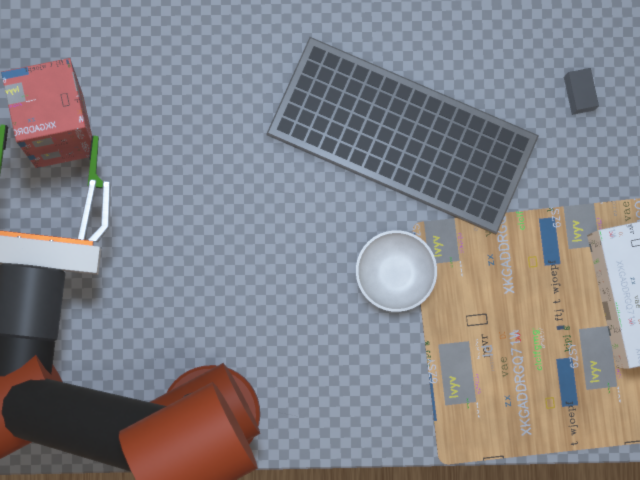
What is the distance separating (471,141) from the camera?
1.577 meters

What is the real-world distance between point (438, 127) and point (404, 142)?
4.5 cm

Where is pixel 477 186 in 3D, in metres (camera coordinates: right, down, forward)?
(0.188, -0.064, 1.573)

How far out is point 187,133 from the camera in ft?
5.240

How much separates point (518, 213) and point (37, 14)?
0.633 m

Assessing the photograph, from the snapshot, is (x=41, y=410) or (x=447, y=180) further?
(x=447, y=180)

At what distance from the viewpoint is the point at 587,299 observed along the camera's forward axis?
5.179ft

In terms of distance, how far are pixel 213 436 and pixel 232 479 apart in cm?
5.3

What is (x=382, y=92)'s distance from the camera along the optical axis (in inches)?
62.29

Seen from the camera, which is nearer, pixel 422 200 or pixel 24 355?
pixel 24 355

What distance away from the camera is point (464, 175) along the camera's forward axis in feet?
5.163

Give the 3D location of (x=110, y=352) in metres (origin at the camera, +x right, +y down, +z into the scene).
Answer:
(-0.250, 0.134, 1.574)

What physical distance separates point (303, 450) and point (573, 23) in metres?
0.613

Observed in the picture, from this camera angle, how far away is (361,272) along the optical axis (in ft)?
5.133

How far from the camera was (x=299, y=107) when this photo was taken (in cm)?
158.3

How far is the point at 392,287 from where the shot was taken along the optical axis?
5.167ft

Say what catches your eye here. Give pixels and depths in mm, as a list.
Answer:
- keyboard (402, 135): 1578 mm
- block (581, 91): 1574 mm
